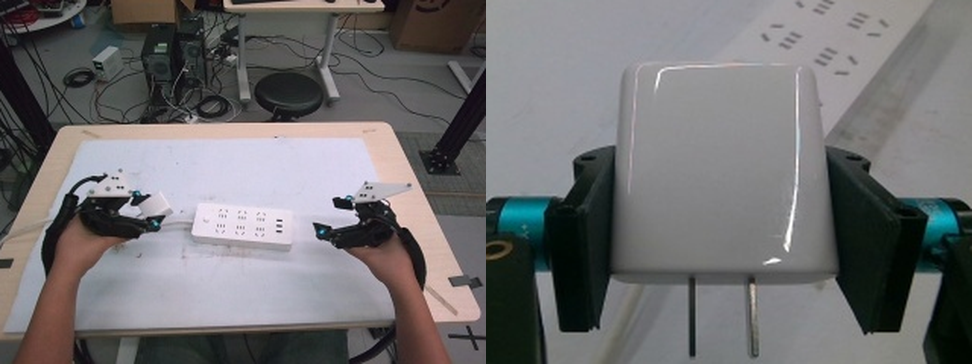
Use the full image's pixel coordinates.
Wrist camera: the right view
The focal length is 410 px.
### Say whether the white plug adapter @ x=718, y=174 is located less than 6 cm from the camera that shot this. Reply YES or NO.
NO

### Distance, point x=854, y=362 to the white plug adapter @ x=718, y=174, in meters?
0.140 m

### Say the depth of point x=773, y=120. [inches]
4.1 in

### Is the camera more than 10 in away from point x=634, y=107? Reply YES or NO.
NO

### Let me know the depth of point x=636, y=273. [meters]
0.092 m

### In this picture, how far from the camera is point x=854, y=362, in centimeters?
19.3 cm

